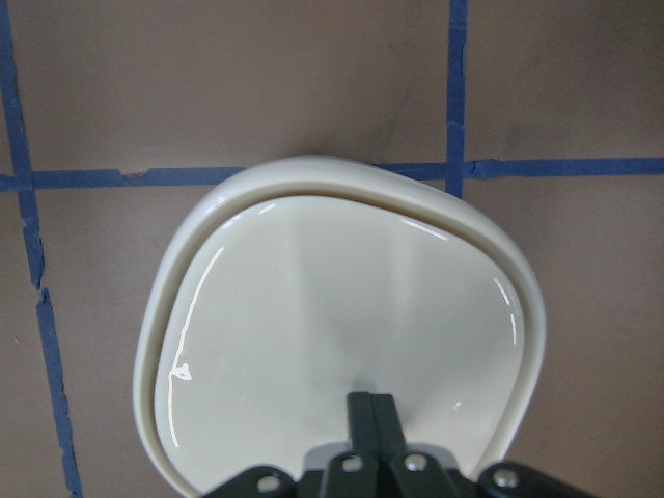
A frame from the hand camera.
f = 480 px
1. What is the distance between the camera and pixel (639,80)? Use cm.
It's about 26.7 centimetres away.
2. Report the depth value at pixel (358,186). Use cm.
Estimated at 14.0 centimetres.
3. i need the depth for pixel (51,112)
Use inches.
It's about 10.2 inches away.
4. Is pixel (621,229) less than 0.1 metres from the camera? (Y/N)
N.
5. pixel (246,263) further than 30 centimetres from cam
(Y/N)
N.
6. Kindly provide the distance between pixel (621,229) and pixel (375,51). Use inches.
That's roughly 7.1 inches.
